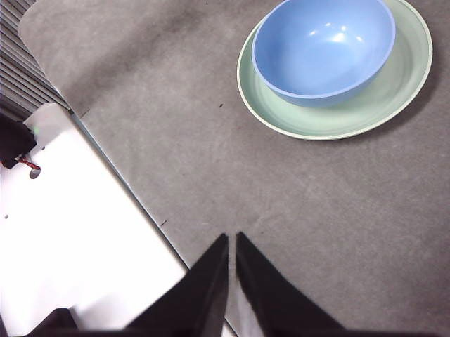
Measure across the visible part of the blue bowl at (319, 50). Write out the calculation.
Physical size: about 13.0 cm
Edges: (252, 53), (389, 53)
Size in the image = 389 - 252 = 137 px
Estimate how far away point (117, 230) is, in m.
0.371
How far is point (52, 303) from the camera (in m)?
0.362
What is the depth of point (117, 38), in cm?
50.1
